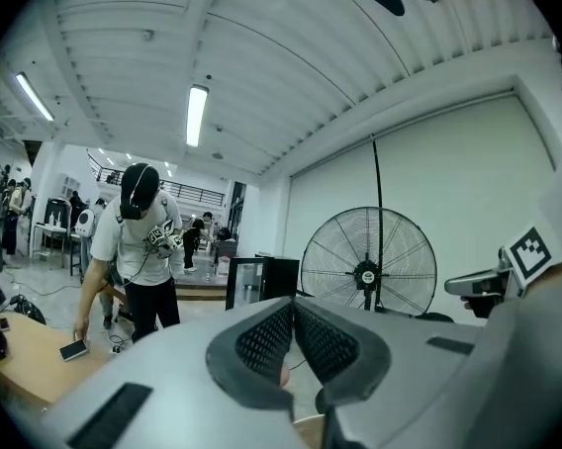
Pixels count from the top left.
Looking through the camera, the spot at 389,176 is about 1.34 metres away.
Looking through the camera, the spot at 371,117 is about 1.29 metres away.
Looking through the camera, the spot at 268,248 is about 3.01 metres away.
